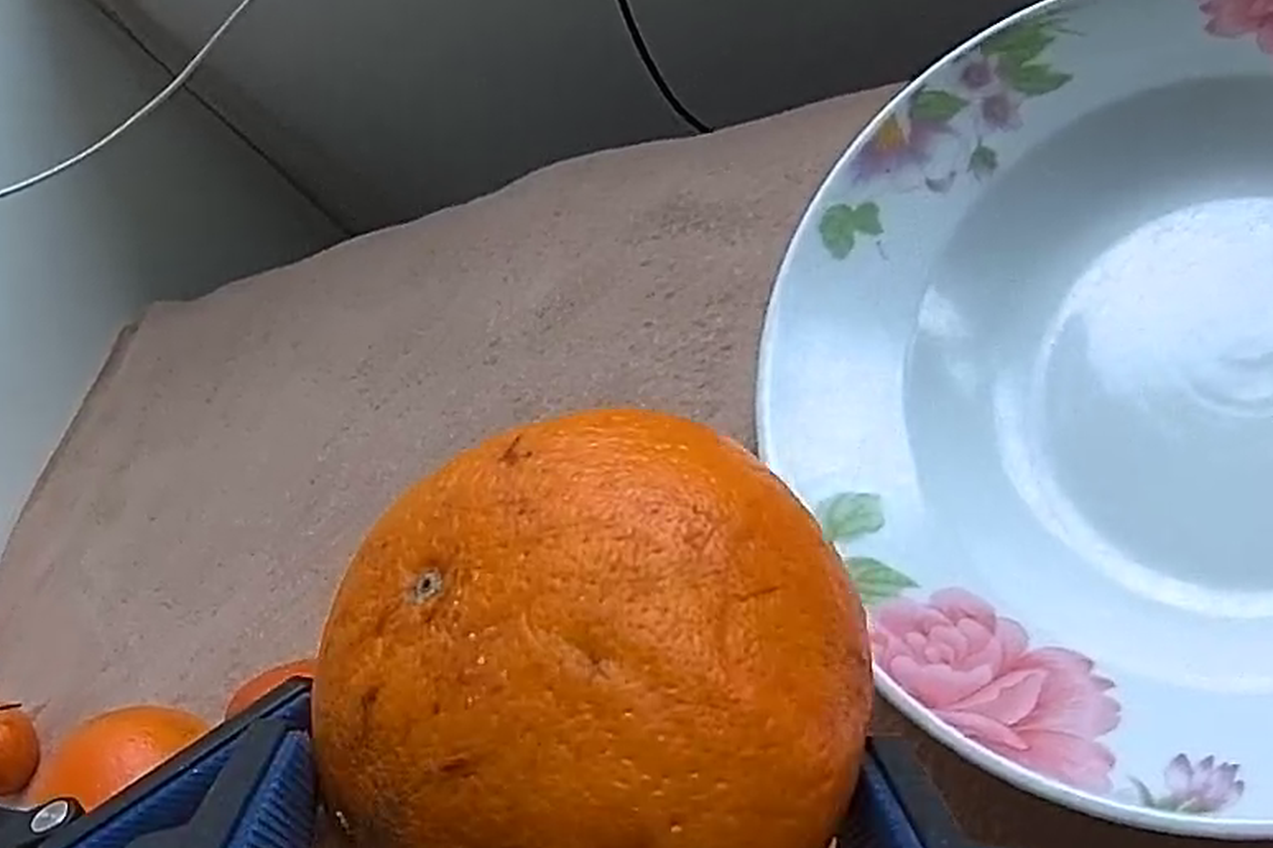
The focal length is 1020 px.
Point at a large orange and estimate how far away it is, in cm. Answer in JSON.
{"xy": [591, 684], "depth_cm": 9.3}
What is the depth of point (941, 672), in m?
0.14
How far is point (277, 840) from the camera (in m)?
0.10
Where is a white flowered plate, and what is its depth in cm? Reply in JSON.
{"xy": [1239, 365], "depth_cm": 15.4}
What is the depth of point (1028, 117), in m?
0.19
